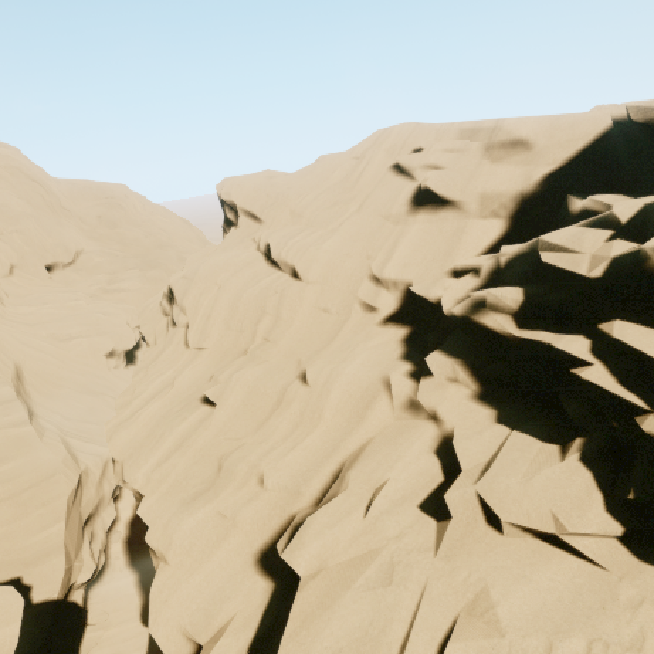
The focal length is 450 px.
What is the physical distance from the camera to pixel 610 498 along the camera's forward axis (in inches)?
160

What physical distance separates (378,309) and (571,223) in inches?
132

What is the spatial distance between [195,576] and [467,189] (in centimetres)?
763

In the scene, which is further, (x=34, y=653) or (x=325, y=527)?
(x=34, y=653)

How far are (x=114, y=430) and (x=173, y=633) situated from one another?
4.59 metres

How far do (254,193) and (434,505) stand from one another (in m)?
11.0

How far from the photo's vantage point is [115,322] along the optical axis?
29123mm

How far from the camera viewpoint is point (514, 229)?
7743mm

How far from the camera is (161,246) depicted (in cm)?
4414

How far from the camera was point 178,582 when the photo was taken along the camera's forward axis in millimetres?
5608

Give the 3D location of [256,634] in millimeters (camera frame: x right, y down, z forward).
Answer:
(-765, 3315, 4627)

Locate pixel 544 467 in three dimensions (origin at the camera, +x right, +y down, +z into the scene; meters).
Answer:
(2.00, 1.32, 4.42)

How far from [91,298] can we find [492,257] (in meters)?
31.9

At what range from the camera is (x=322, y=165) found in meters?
13.8

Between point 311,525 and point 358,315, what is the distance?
483 cm

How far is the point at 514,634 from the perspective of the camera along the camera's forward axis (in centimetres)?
336

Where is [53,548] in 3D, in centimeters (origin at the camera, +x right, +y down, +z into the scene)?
(-993, 803, 1499)

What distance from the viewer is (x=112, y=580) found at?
20.1m

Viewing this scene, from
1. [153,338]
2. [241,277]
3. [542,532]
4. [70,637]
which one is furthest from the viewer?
[70,637]

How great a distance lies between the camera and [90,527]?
19.2 metres

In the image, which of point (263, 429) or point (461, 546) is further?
point (263, 429)

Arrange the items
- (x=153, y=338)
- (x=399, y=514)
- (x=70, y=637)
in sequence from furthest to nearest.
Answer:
(x=70, y=637)
(x=153, y=338)
(x=399, y=514)

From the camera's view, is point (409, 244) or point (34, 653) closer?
point (409, 244)
